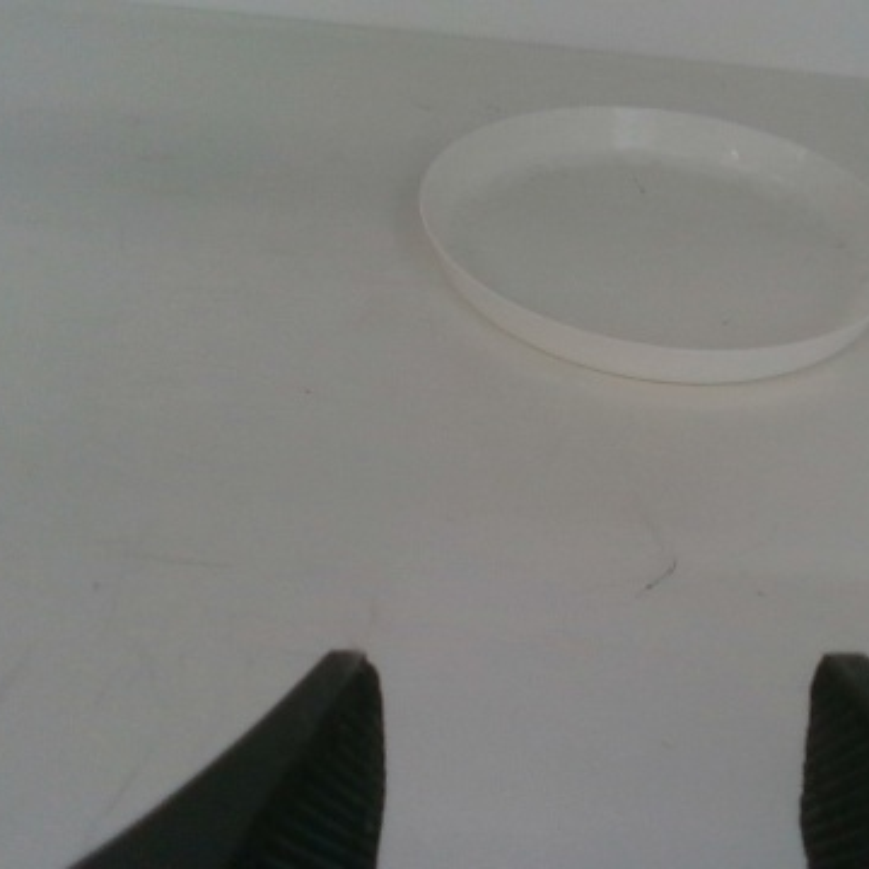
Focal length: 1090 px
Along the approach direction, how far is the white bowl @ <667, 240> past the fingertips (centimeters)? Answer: About 34 centimeters
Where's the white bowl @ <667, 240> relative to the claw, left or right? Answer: Right
